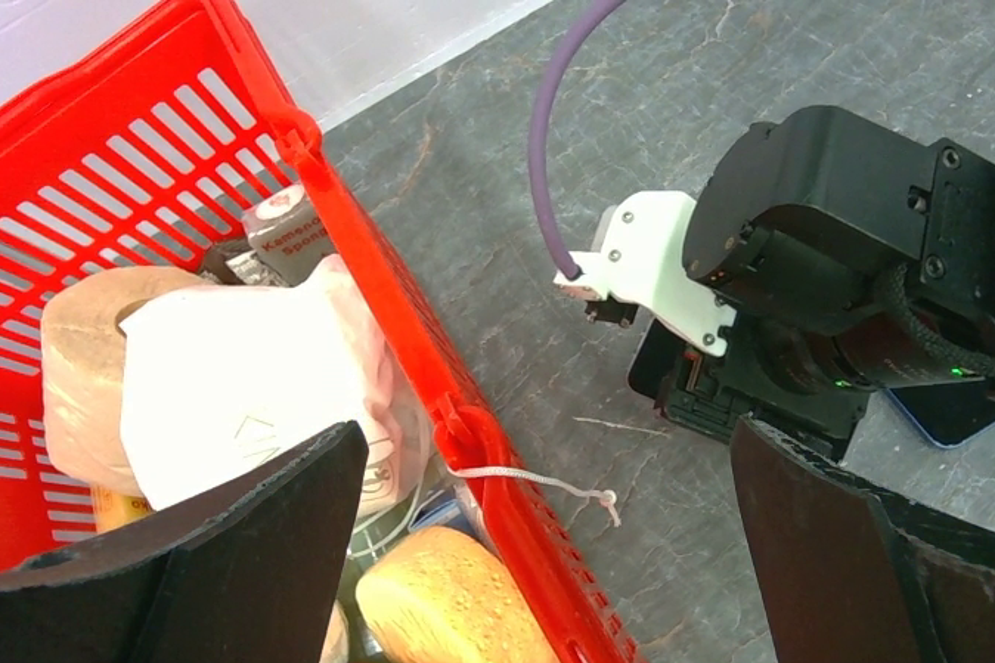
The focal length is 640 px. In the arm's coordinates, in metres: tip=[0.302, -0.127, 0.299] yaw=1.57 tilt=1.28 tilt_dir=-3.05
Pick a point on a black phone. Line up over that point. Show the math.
Black phone: at (948, 409)
Spot straight below the gripper: (677, 547)
Gap right in the image ≈ 0.169 m
Gap up in the image ≈ 0.074 m
Image right, in the arm's axes = (cos(yaw), sin(yaw)) = (cos(1.57), sin(1.57)) = (0.001, 1.000)
Image up, in the arm's axes = (-sin(yaw), cos(yaw)) = (-1.000, 0.001)
Move = gap right × image right + gap up × image up = 0.169 × (0.001, 1.000) + 0.074 × (-1.000, 0.001) = (-0.074, 0.169) m
New position = tip + move = (0.302, -0.127) + (-0.074, 0.169) = (0.228, 0.042) m
Length of the move = √((-0.074)² + 0.169²) = 0.184 m
Lined up before moving (within 0.02 m)? 0.184 ≥ 0.02, so no
